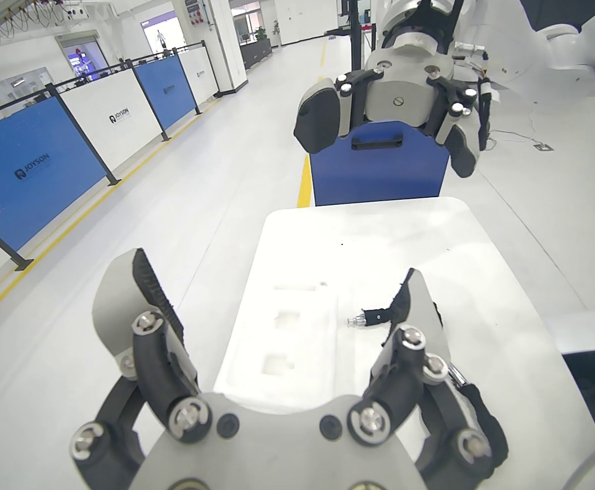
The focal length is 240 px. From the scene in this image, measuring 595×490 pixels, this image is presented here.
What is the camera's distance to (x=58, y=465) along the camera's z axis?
80.7 centimetres

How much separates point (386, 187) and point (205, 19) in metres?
6.147

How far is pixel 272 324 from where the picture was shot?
475 mm

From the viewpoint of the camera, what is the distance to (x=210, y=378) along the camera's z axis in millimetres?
1039

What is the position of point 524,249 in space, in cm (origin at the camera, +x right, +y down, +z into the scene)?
(125.9, 2.4, 134.9)

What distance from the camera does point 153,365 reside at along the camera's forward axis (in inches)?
2.66

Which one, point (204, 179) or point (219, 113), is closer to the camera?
point (204, 179)

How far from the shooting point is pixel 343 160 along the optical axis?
77.6 centimetres

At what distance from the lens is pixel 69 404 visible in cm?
100.2

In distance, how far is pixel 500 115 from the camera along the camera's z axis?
8.596 ft

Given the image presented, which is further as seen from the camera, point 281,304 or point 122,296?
point 281,304

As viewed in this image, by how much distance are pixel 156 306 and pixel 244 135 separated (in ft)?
12.162

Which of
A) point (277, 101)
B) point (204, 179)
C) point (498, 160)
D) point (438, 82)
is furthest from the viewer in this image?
point (277, 101)

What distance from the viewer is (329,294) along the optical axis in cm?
50.5

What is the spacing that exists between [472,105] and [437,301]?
1.312ft

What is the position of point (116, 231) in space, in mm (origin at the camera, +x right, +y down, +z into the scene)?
(-1690, -135, 2110)

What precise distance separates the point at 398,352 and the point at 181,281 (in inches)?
64.75

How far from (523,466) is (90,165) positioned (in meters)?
3.883

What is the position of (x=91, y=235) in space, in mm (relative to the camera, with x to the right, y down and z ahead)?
(-1977, -102, 2133)

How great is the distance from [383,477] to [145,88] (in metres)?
4.886

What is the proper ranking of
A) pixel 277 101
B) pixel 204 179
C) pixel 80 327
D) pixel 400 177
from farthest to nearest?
pixel 277 101
pixel 204 179
pixel 80 327
pixel 400 177

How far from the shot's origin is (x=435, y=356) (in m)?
0.083

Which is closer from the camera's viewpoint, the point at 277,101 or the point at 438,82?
the point at 438,82
